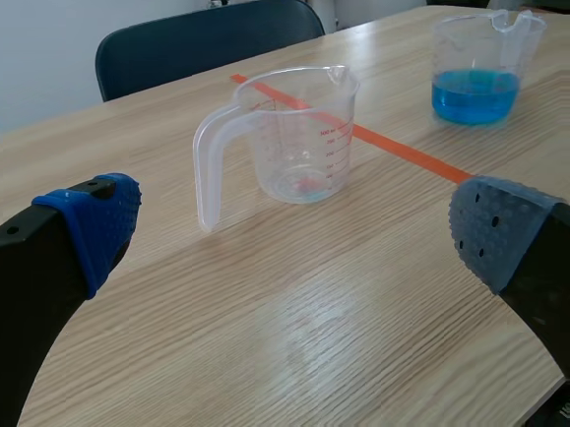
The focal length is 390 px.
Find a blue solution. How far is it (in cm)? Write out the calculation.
Pixel: (468, 96)
Edges: (475, 69), (475, 123)
Size in pixels = 123 − 69 = 54 px
True size ≈ 5.1 cm
Distance = focal length × true size / size in pixels = 390 × 5.1 / 54 = 36.8 cm
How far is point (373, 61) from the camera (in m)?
0.585
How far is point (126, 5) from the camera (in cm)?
170.6
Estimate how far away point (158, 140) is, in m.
0.456
